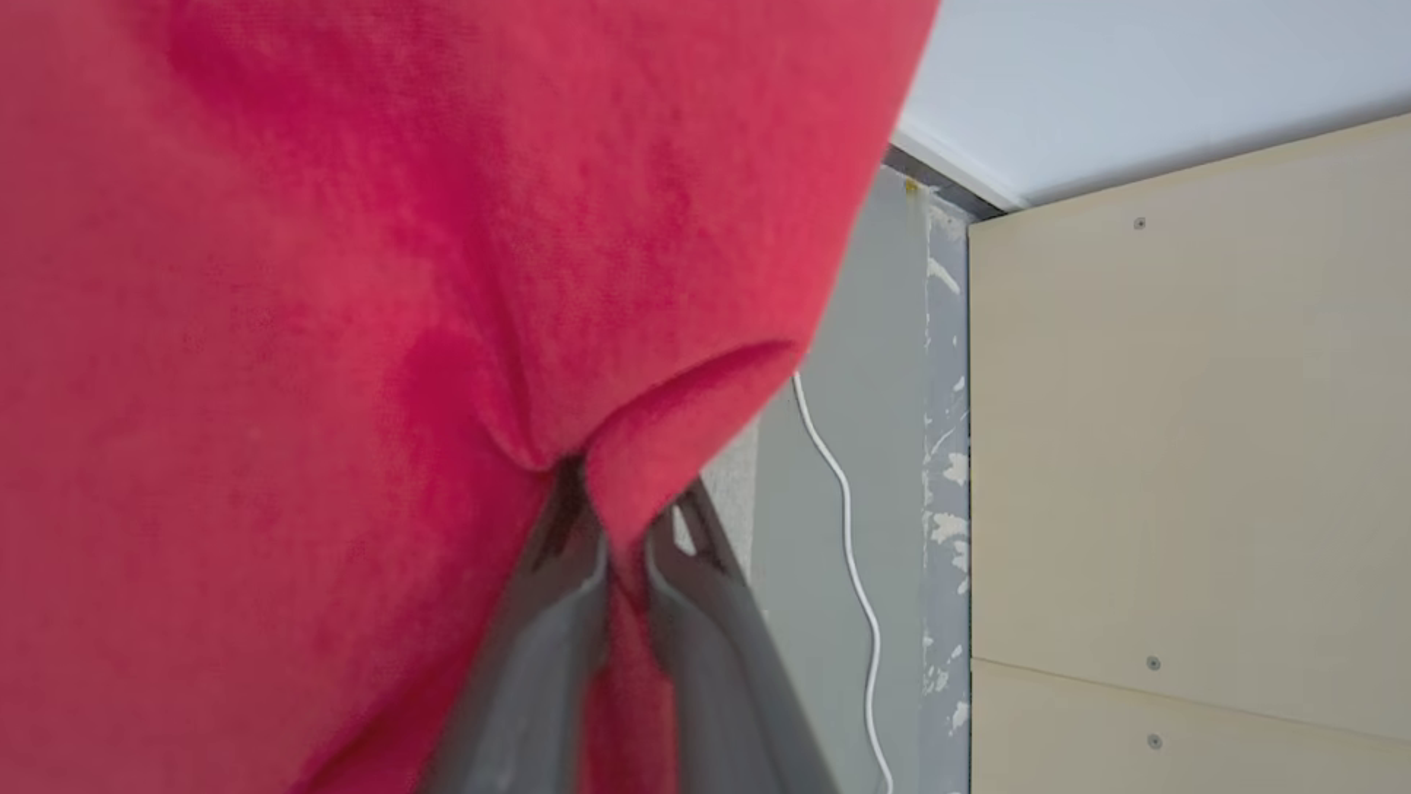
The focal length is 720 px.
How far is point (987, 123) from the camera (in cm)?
70.8
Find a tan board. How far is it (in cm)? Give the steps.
Position in the image: (1274, 386)
Edges: (1276, 149), (1276, 715)
Size in pixels = 715 - 149 = 566 px
Actual size ≈ 58.6 cm
Distance from the camera = focal length · actual size / size in pixels = 720 · 58.6 / 566 = 74.5 cm
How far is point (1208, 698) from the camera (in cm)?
74.6
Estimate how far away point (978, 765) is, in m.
0.96
